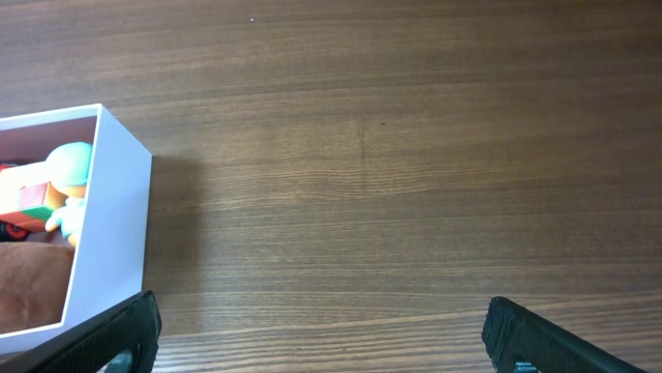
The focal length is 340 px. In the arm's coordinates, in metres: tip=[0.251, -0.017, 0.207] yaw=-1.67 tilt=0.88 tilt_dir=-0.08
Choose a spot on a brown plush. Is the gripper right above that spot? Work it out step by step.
Brown plush: pixel (35, 263)
Spot straight below the gripper: (334, 336)
Offset right in the picture ≈ -0.237 m
Offset up in the picture ≈ 0.048 m
Picture right, in the arm's axes = (cos(yaw), sin(yaw)) = (cos(-1.67), sin(-1.67)) = (-0.099, -0.995)
Picture up, in the arm's axes = (-sin(yaw), cos(yaw)) = (0.995, -0.099)
Move = offset right * picture right + offset up * picture up = -0.237 * (-0.099, -0.995) + 0.048 * (0.995, -0.099) = (0.071, 0.231) m
Goal = tip + move = (0.251, -0.017) + (0.071, 0.231) = (0.322, 0.214) m
Length of the move = sqrt(0.071^2 + 0.231^2) = 0.242 m
Lined up (within 0.02 m)? 0.242 >= 0.02, so no
